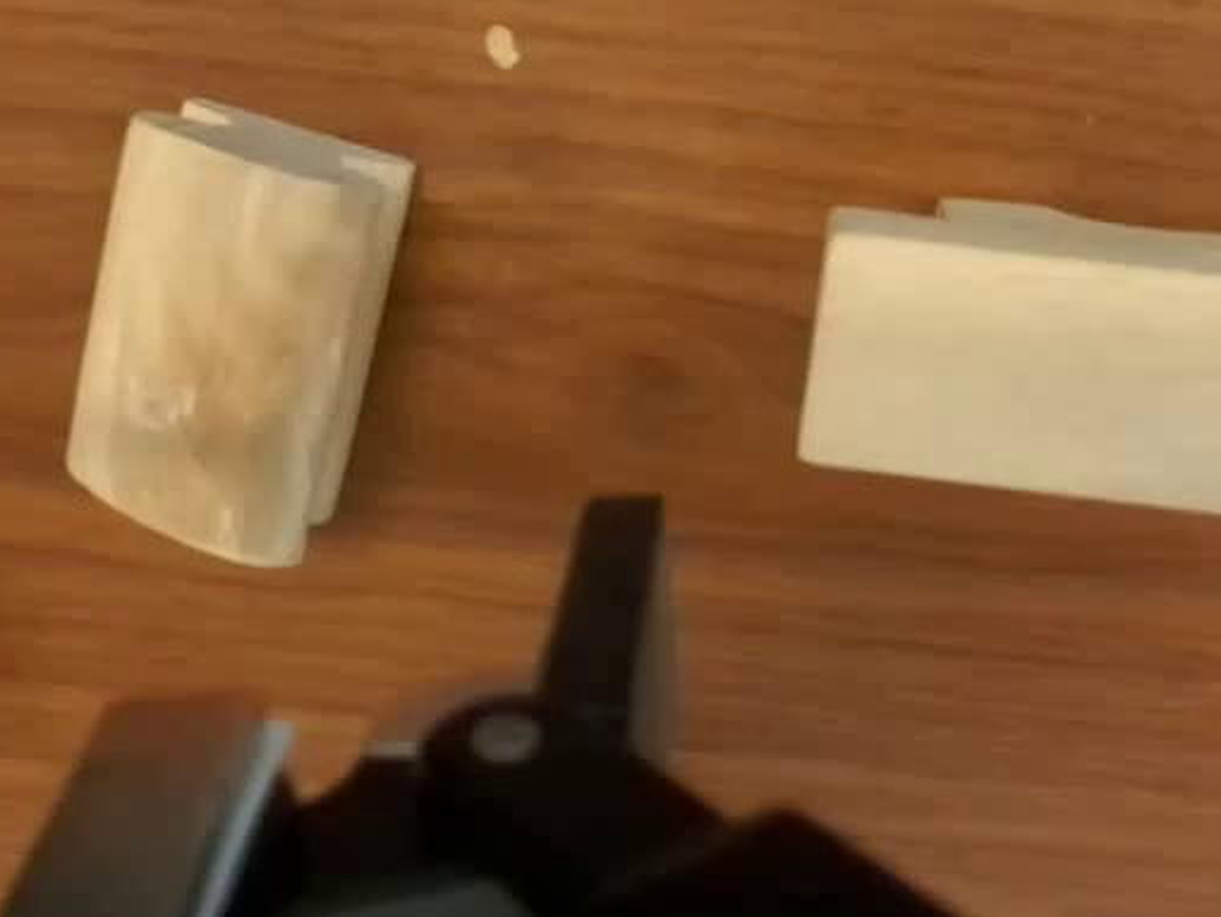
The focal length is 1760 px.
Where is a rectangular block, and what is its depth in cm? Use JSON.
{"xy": [1042, 360], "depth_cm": 20.2}
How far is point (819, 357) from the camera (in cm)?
20.0
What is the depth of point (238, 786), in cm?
10.7
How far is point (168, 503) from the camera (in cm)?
22.6
